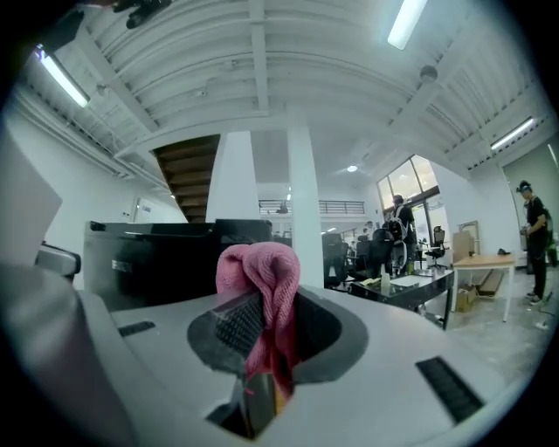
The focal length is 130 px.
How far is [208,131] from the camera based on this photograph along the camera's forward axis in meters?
1.441

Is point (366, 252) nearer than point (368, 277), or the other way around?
point (368, 277)

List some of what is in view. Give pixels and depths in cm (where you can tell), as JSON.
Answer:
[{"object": "pink cloth", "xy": [281, 297], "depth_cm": 8.3}, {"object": "fridge", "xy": [156, 258]}]

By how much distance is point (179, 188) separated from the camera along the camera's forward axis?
232.2cm

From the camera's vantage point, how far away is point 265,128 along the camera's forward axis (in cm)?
149.5

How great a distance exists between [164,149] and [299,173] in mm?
2357

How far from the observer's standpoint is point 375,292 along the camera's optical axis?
772mm

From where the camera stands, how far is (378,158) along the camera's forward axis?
486.2 centimetres

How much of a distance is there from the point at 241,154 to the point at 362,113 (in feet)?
6.828

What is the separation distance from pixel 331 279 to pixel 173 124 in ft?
10.830

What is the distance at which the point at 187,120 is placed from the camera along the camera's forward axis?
129.5cm

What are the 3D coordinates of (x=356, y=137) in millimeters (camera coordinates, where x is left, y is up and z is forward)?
(-1150, 1223, 1548)

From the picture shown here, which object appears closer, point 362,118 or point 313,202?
point 313,202

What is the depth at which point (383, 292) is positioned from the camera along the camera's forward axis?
0.709 m

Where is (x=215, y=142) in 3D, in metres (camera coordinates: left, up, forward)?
(0.940, 1.206, 1.727)

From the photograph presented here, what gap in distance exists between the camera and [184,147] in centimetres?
170.6

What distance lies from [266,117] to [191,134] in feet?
3.465
